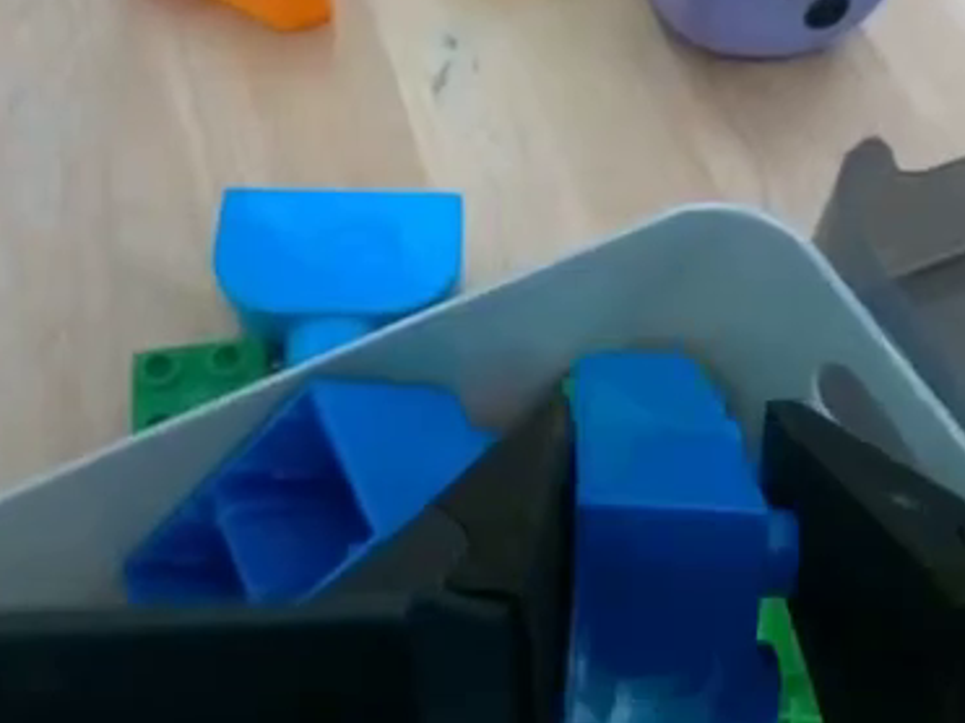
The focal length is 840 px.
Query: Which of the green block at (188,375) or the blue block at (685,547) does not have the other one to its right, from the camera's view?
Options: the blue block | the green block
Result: the blue block
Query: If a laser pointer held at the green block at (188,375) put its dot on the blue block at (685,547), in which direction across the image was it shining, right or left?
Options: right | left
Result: right
